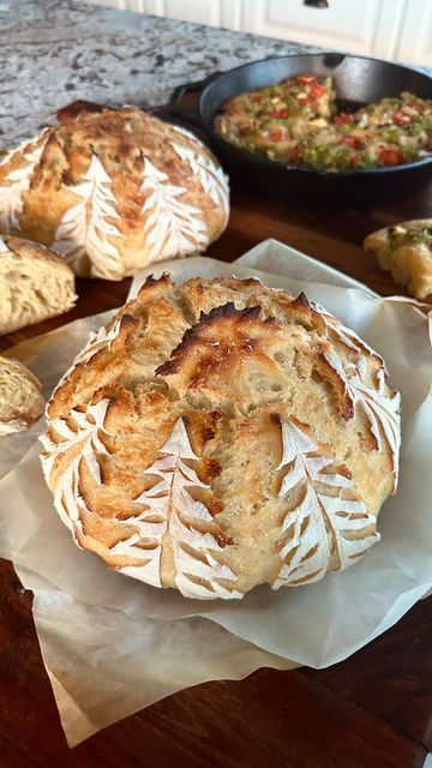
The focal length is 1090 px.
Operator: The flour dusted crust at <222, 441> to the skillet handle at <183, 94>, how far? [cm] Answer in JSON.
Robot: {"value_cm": 52.8}
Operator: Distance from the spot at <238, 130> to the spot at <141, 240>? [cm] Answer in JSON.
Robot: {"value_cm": 21.0}
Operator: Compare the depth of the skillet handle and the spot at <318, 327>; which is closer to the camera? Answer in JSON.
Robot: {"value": "spot at <318, 327>"}
